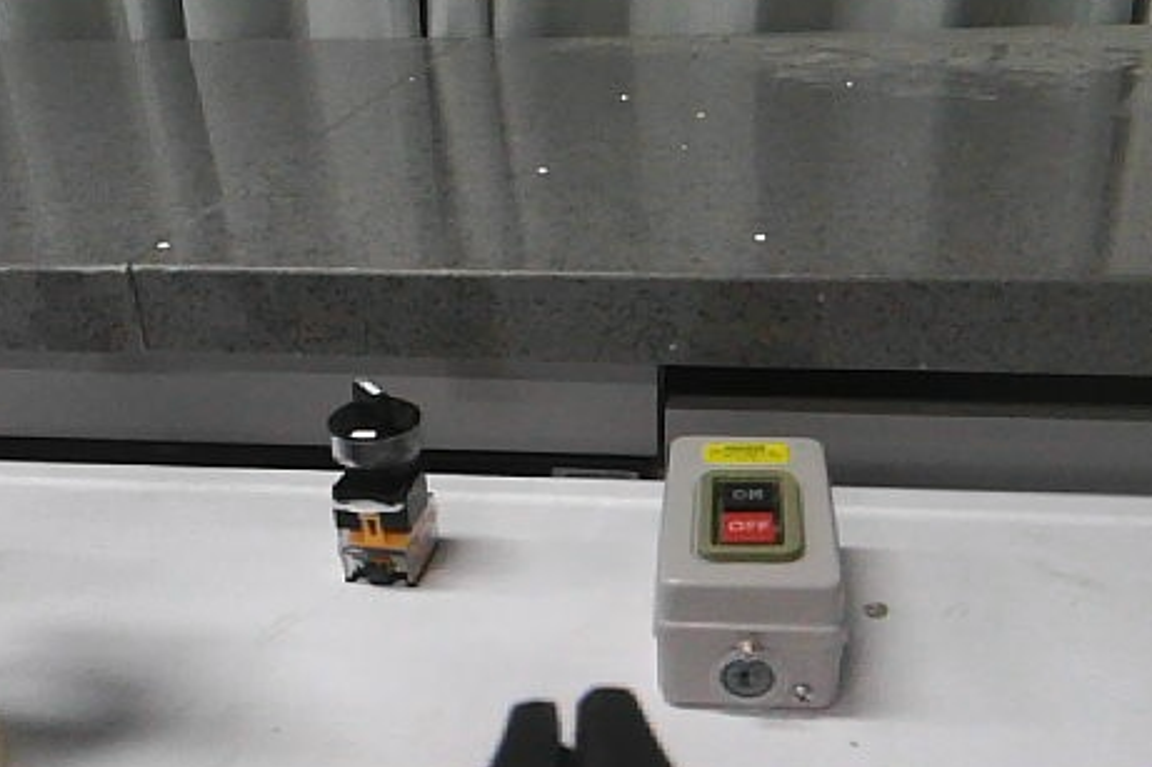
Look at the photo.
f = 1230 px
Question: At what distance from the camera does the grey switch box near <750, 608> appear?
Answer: 37.6 cm

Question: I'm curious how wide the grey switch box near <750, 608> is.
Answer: 5.5 cm

